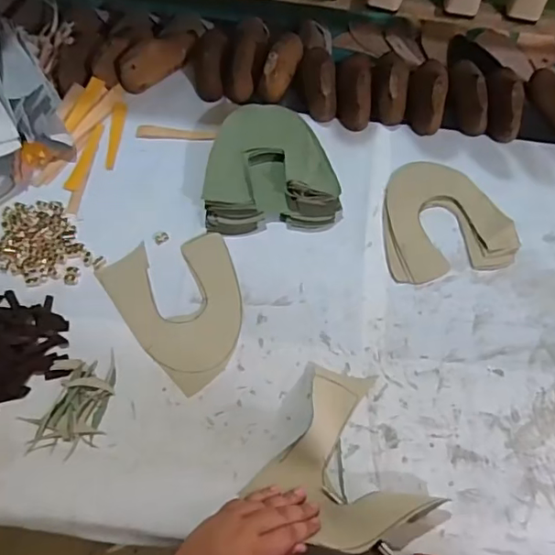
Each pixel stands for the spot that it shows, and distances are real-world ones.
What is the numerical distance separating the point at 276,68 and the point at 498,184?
352 millimetres

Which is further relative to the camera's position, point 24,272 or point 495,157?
point 495,157

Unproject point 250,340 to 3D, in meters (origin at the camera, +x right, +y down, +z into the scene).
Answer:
(-0.032, 0.073, 0.618)

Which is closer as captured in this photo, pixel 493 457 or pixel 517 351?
pixel 493 457

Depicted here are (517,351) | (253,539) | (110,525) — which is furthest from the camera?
(517,351)

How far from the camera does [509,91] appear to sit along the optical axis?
734 millimetres

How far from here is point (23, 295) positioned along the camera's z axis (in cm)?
63.8

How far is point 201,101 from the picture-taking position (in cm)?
79.4

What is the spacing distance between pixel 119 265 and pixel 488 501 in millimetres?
497

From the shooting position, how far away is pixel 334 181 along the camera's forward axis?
681 mm

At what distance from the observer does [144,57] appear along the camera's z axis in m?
0.782

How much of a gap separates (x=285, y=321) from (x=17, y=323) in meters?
0.310

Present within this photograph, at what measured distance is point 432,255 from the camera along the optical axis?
676 mm

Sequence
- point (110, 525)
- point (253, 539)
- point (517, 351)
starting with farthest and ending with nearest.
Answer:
point (517, 351), point (110, 525), point (253, 539)

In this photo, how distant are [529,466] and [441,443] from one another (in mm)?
93

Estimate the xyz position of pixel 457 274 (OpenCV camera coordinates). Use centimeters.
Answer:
(22.6, -0.4, 66.3)

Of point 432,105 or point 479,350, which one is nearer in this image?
point 479,350

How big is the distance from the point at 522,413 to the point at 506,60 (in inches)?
29.26

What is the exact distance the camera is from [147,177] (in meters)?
0.725

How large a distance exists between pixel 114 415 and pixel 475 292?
449mm

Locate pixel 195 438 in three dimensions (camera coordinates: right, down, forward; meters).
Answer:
(-0.088, 0.172, 0.566)

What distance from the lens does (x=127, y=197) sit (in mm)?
708

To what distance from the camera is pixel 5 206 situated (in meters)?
0.699
